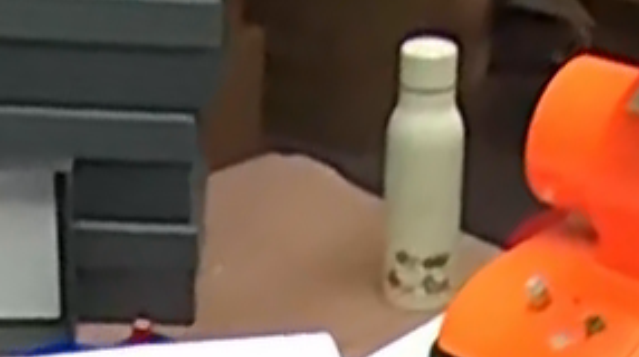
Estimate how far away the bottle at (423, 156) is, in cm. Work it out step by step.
Opposite edges: (423, 35), (423, 310)
Actual size ≈ 23.3 cm
Apparent size = 310 - 35 = 275 px
Focal length ≈ 1520 px
Distance from the camera = focal length × actual size / apparent size = 1520 × 23.3 / 275 = 128.8 cm
